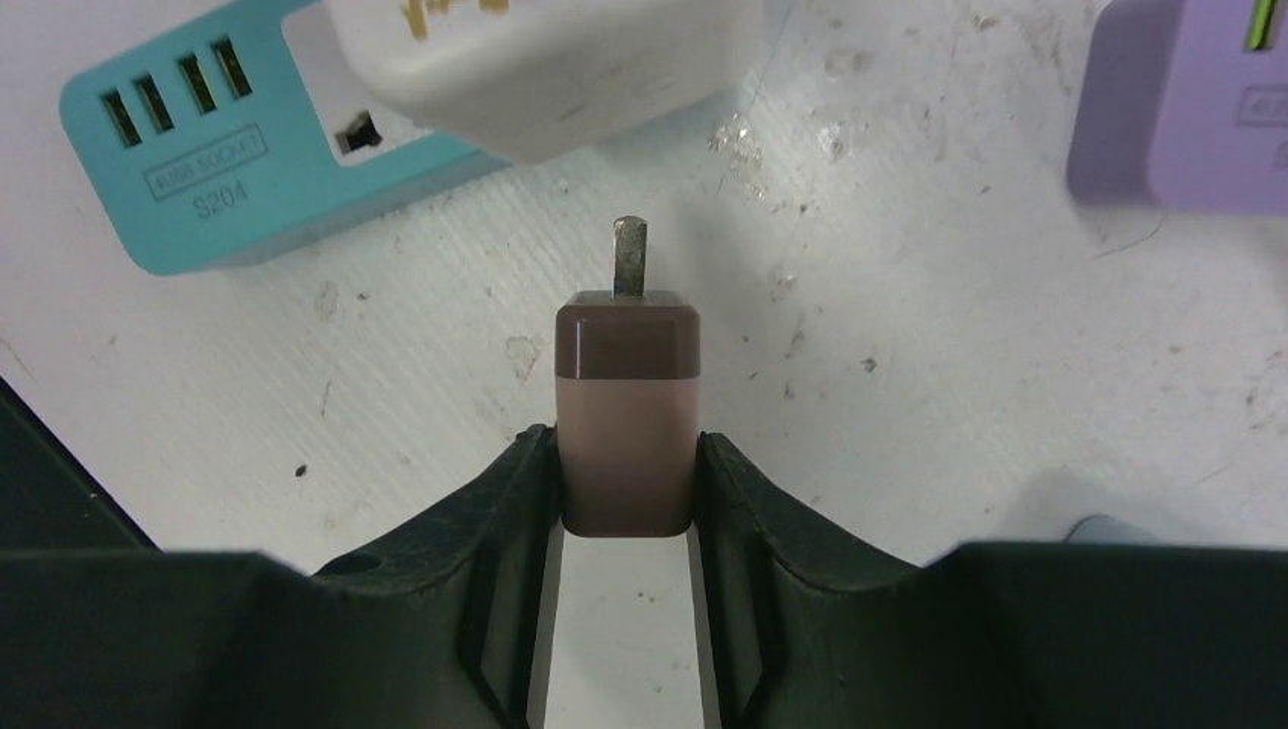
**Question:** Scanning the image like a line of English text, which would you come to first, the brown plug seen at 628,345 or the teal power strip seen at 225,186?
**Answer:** the teal power strip

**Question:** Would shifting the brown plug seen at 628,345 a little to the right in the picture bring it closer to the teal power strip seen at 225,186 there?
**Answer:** no

